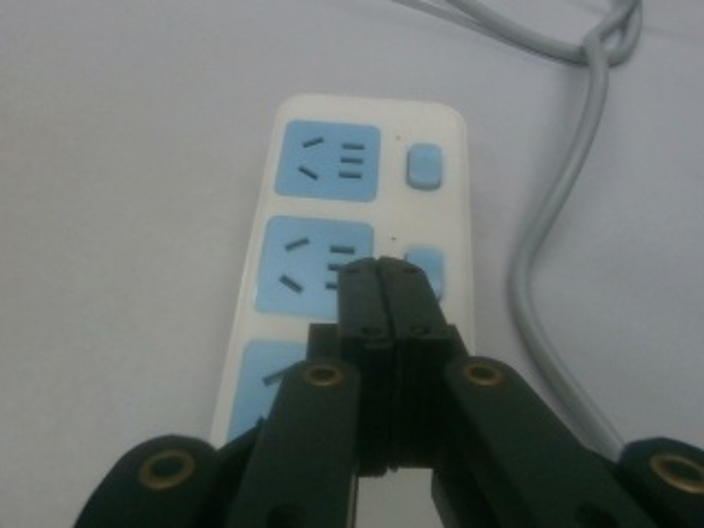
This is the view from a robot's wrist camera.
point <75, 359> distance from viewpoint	159 mm
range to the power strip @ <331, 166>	166 mm
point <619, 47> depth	240 mm
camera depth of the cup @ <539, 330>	not in this picture
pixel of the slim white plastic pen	not visible
